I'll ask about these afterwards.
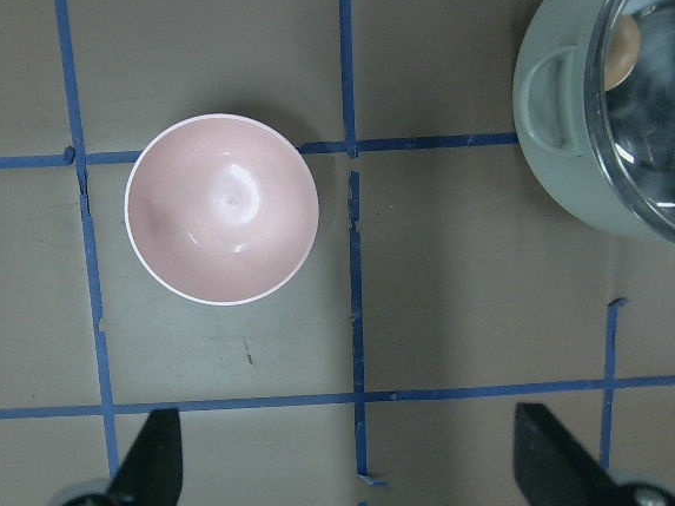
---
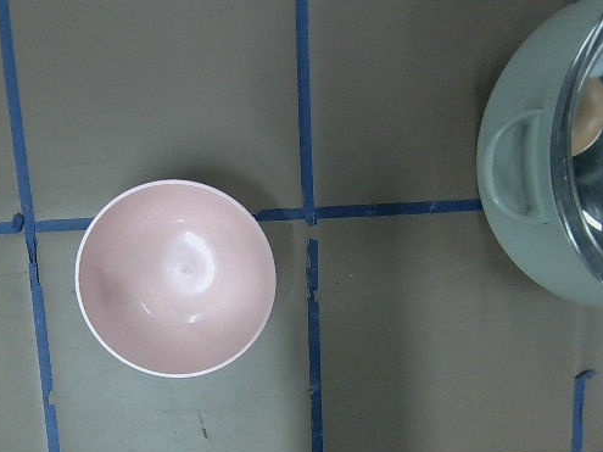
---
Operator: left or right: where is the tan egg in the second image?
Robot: Right
